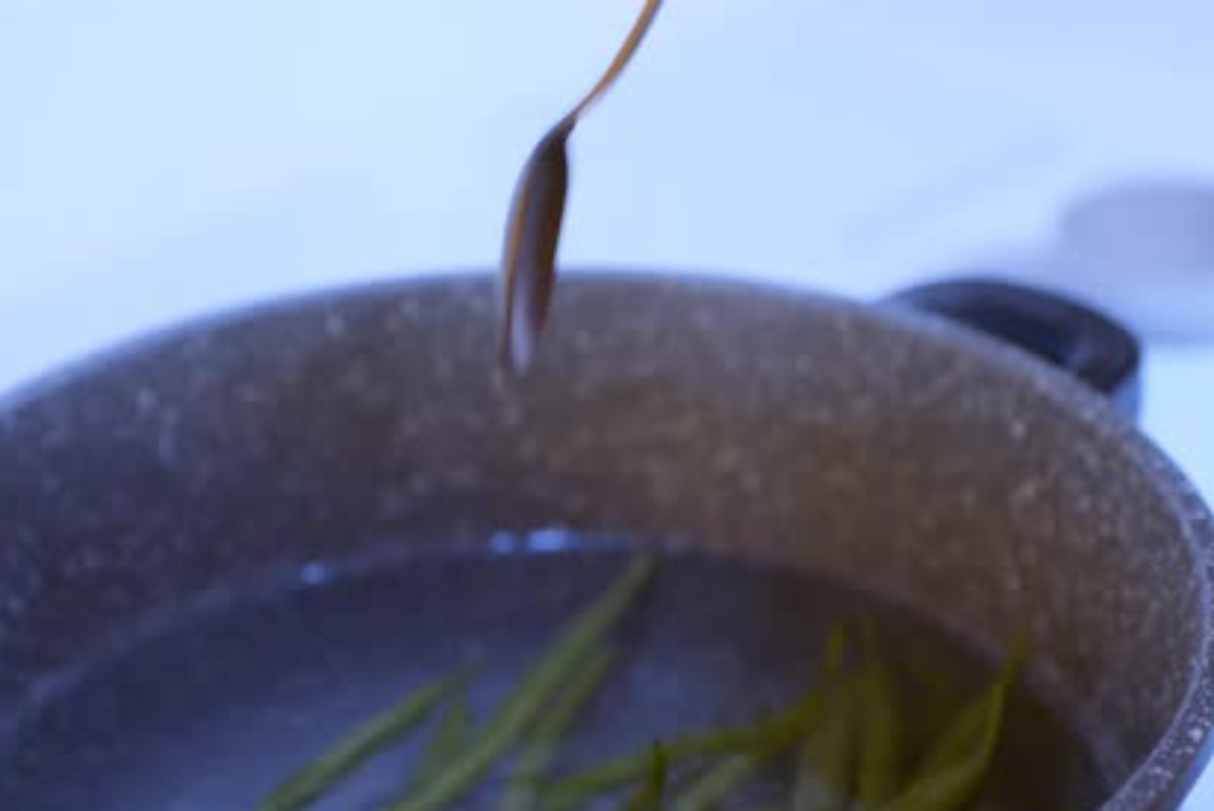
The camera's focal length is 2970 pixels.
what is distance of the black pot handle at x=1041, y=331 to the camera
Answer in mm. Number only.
655
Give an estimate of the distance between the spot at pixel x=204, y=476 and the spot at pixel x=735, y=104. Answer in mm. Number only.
287
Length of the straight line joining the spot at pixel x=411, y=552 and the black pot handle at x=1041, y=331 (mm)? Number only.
147
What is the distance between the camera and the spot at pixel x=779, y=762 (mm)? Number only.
576
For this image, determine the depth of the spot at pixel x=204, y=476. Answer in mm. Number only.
629
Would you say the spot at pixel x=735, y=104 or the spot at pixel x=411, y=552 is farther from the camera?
spot at pixel x=735, y=104
